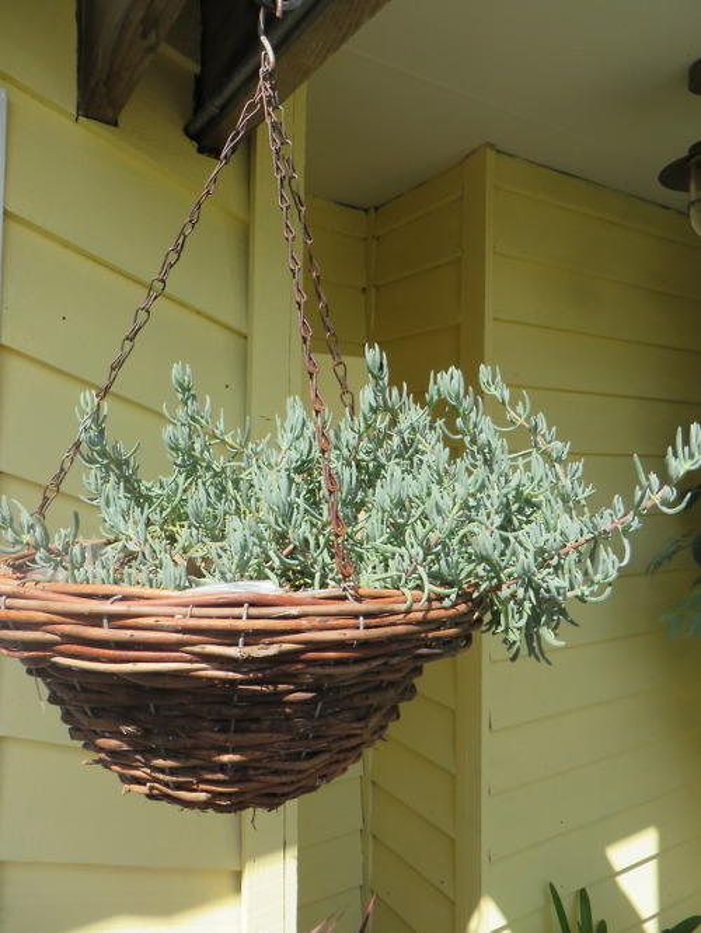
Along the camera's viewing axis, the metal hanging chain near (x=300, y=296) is 0.859 meters out.
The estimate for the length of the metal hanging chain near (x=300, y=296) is 0.450 meters.
